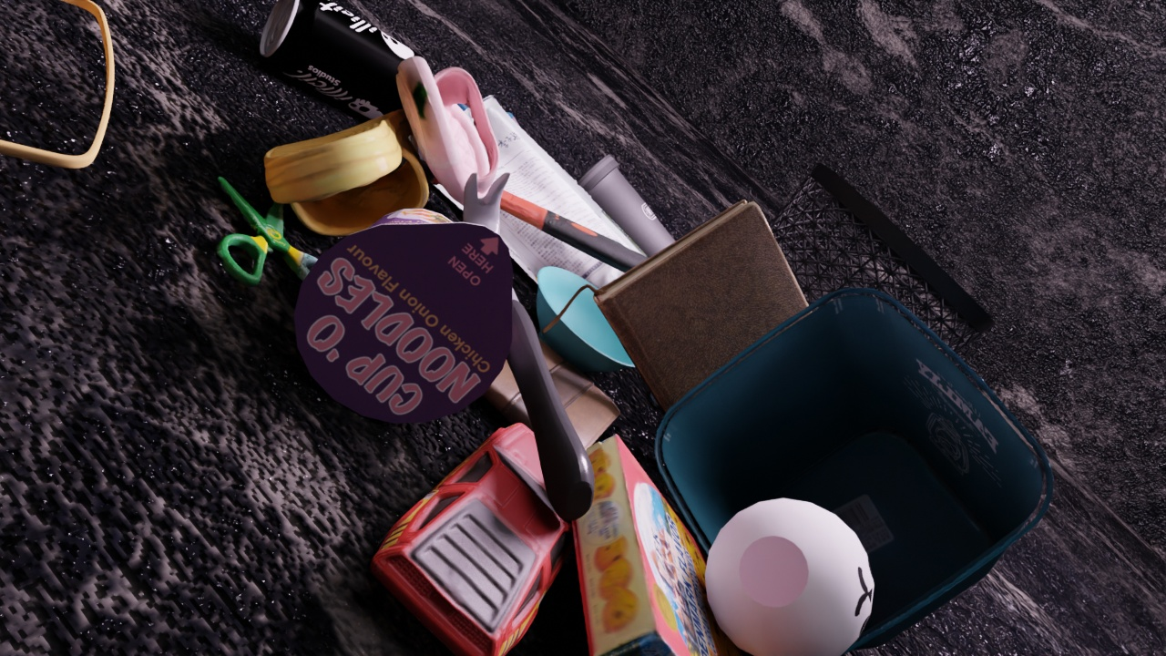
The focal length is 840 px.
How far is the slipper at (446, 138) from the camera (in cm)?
65.5
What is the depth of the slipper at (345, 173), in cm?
59.9
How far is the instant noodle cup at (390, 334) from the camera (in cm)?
52.9
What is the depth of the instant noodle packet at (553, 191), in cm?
85.6
